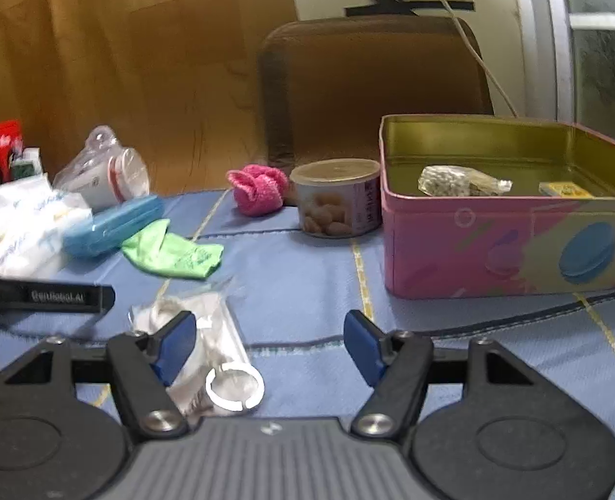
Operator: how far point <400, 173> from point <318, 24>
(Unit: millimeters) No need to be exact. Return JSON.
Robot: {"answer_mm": 259}
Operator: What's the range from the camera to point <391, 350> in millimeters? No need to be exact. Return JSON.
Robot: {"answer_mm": 98}
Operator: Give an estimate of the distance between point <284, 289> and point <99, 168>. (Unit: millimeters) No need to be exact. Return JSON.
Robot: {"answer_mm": 384}
